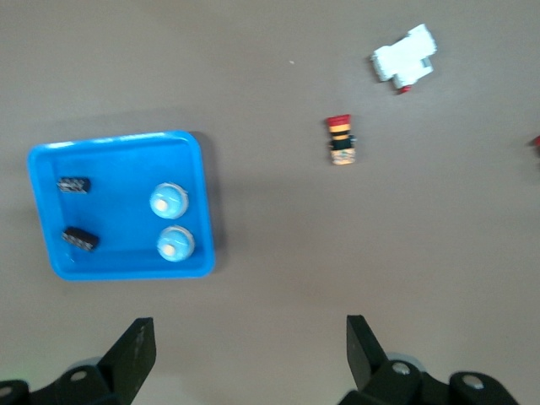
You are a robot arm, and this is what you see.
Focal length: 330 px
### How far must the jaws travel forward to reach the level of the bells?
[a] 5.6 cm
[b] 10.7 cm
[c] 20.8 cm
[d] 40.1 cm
d

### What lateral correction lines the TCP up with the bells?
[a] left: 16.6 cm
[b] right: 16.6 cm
a

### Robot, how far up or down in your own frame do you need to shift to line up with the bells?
up: 2.0 cm

